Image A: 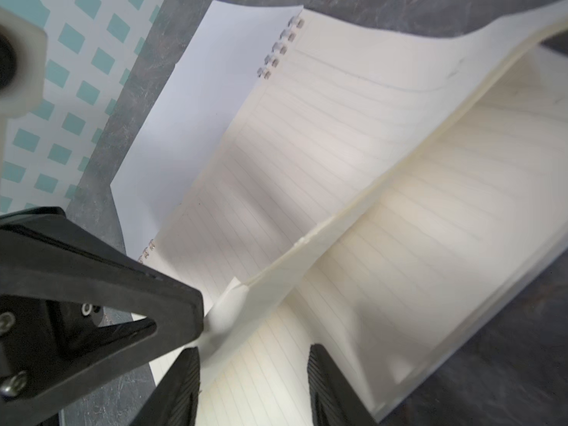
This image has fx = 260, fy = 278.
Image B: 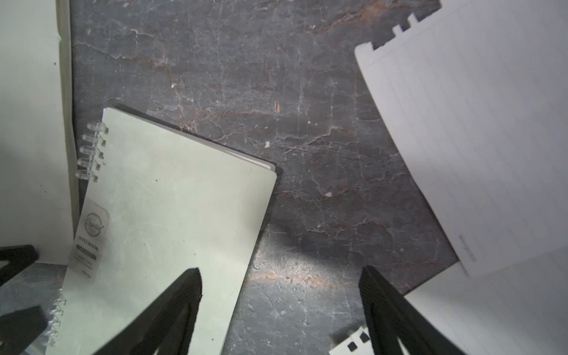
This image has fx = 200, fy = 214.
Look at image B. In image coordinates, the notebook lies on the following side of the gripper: left.
